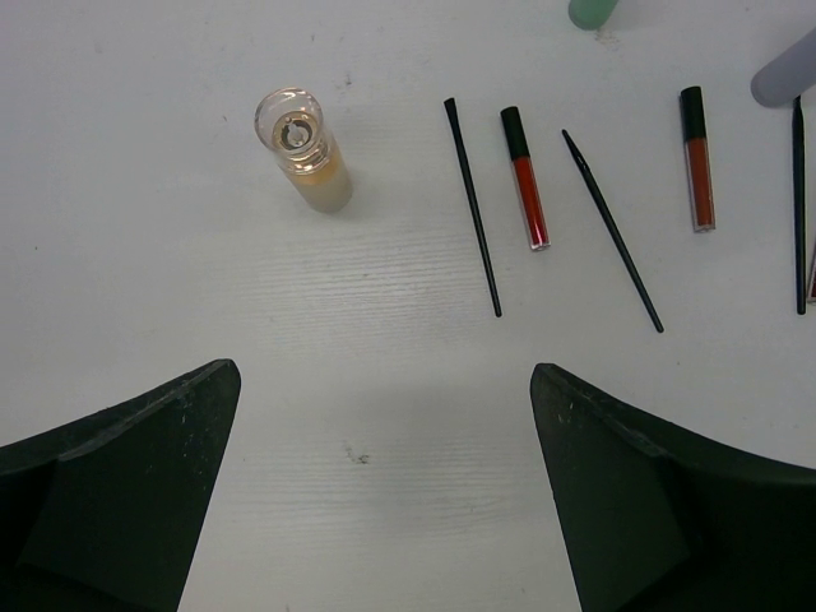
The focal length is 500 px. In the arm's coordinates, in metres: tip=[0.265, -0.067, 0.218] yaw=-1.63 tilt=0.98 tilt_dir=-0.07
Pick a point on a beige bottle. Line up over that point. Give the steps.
Beige bottle: at (290, 128)
Where the gripper would land: (393, 365)
Offset right in the picture ≈ -0.051 m
Offset up in the picture ≈ 0.120 m
Picture right, in the arm's axes = (cos(yaw), sin(yaw)) = (cos(-1.63), sin(-1.63)) = (-0.059, -0.998)
Picture up, in the arm's axes = (-sin(yaw), cos(yaw)) = (0.998, -0.059)
Move = offset right * picture right + offset up * picture up = -0.051 * (-0.059, -0.998) + 0.120 * (0.998, -0.059) = (0.123, 0.044) m
Target = tip + move = (0.265, -0.067) + (0.123, 0.044) = (0.388, -0.023) m
Length of the move = sqrt(0.123^2 + 0.044^2) = 0.131 m
Lined up before the move (within 0.02 m)? 0.131 >= 0.02, so no
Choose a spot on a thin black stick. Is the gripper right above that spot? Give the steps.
Thin black stick: at (596, 194)
Where the gripper would land: (393, 365)
Offset right in the picture ≈ 0.144 m
Offset up in the picture ≈ 0.122 m
Picture right, in the arm's axes = (cos(yaw), sin(yaw)) = (cos(-1.63), sin(-1.63)) = (-0.059, -0.998)
Picture up, in the arm's axes = (-sin(yaw), cos(yaw)) = (0.998, -0.059)
Move = offset right * picture right + offset up * picture up = 0.144 * (-0.059, -0.998) + 0.122 * (0.998, -0.059) = (0.113, -0.151) m
Target = tip + move = (0.265, -0.067) + (0.113, -0.151) = (0.378, -0.218) m
Length of the move = sqrt(0.113^2 + (-0.151)^2) = 0.189 m
Lined up (within 0.02 m)? 0.189 >= 0.02, so no
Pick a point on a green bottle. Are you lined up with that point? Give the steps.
Green bottle: at (584, 18)
Where the gripper would land: (393, 365)
Offset right in the picture ≈ 0.138 m
Offset up in the picture ≈ 0.249 m
Picture right, in the arm's axes = (cos(yaw), sin(yaw)) = (cos(-1.63), sin(-1.63)) = (-0.059, -0.998)
Picture up, in the arm's axes = (-sin(yaw), cos(yaw)) = (0.998, -0.059)
Move = offset right * picture right + offset up * picture up = 0.138 * (-0.059, -0.998) + 0.249 * (0.998, -0.059) = (0.240, -0.152) m
Target = tip + move = (0.265, -0.067) + (0.240, -0.152) = (0.505, -0.219) m
Length of the move = sqrt(0.240^2 + (-0.152)^2) = 0.284 m
Lined up (within 0.02 m)? 0.284 >= 0.02, so no
